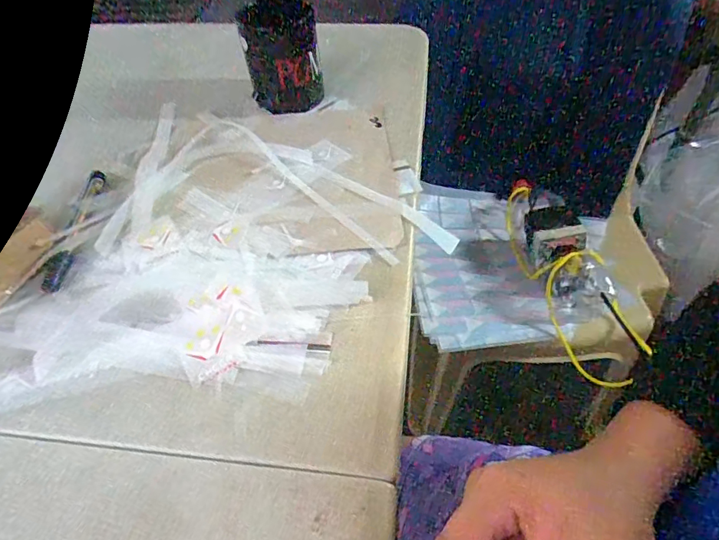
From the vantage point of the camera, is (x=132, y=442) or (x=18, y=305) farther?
(x=18, y=305)

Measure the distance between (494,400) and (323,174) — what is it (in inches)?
19.21

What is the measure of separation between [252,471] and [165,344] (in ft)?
0.38

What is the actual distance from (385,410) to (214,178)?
0.29 m

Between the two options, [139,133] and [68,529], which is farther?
[139,133]

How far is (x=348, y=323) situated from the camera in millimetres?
344

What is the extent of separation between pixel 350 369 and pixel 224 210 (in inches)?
7.93

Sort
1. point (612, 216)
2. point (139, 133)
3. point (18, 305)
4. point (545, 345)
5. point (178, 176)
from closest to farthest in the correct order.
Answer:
point (18, 305) → point (178, 176) → point (139, 133) → point (545, 345) → point (612, 216)

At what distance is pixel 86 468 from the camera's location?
11.53 inches

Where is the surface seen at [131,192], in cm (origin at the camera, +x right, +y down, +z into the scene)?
(-22.1, -7.5, 44.7)

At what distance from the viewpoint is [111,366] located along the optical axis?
334 mm

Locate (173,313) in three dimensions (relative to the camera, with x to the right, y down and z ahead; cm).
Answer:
(-14.2, 3.3, 35.2)

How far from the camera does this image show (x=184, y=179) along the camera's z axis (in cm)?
46.1

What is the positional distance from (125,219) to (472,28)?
463mm

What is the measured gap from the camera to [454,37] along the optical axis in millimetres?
599

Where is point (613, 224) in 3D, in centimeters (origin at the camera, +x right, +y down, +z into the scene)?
(47.0, -8.3, 85.6)

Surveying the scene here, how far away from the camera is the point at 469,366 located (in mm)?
736

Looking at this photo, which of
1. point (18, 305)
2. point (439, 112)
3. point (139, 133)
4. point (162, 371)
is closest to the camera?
point (162, 371)

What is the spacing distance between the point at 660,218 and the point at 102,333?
91.0 cm

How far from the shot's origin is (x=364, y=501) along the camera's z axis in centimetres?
26.9

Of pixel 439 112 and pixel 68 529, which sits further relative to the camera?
pixel 439 112

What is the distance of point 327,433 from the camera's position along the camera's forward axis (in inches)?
11.60

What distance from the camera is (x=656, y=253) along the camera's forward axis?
2.768ft
